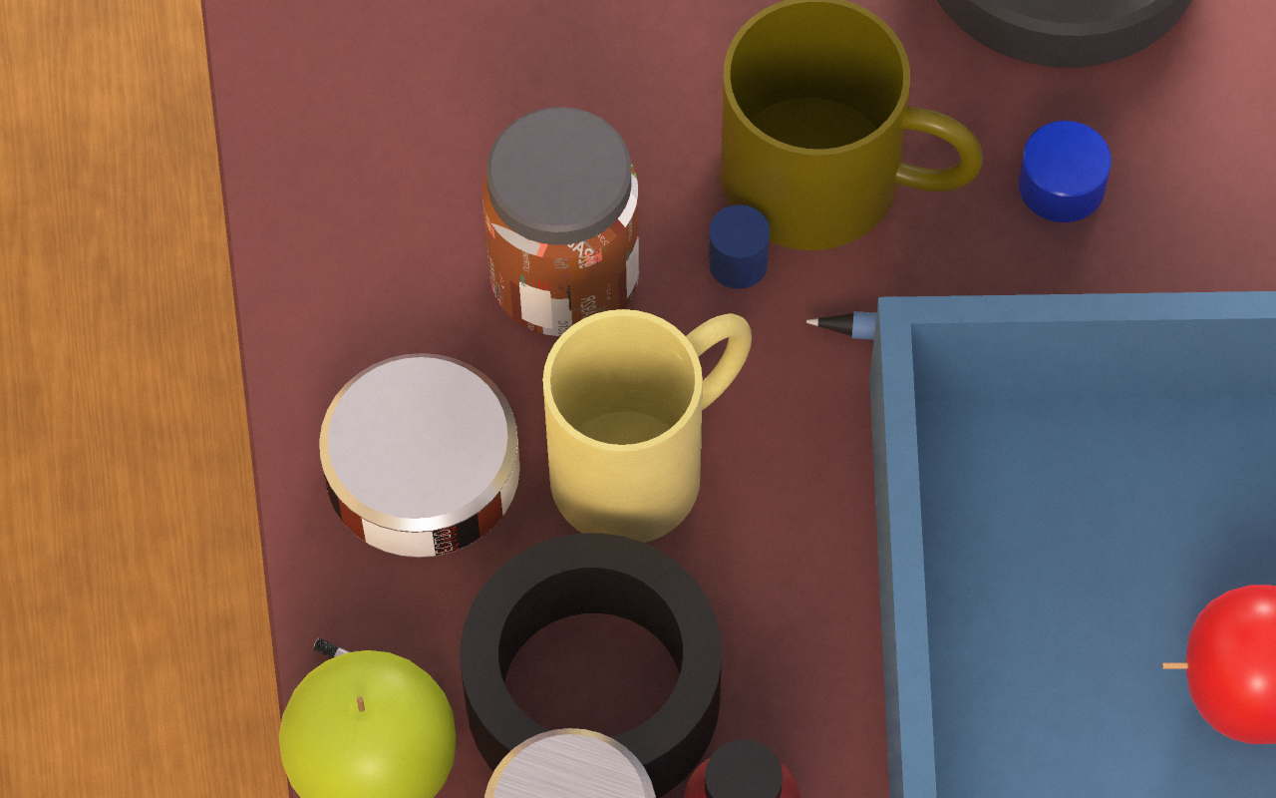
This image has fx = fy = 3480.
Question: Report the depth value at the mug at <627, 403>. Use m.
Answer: 1.52

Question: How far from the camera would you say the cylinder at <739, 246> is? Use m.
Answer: 1.53

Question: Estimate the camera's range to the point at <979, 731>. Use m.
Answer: 1.46

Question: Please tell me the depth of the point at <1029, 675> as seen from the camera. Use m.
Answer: 1.47

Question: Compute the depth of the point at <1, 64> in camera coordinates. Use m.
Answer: 2.49

